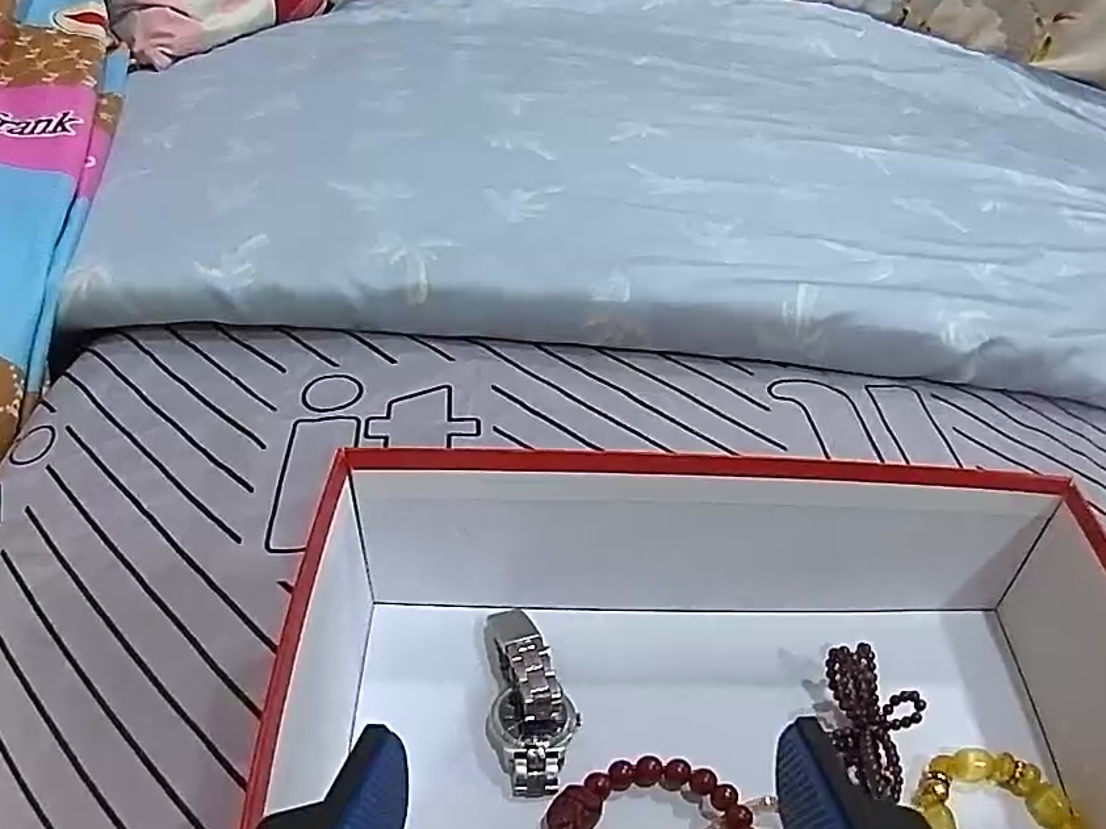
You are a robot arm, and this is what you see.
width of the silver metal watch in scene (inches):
0.9
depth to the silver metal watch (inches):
8.5
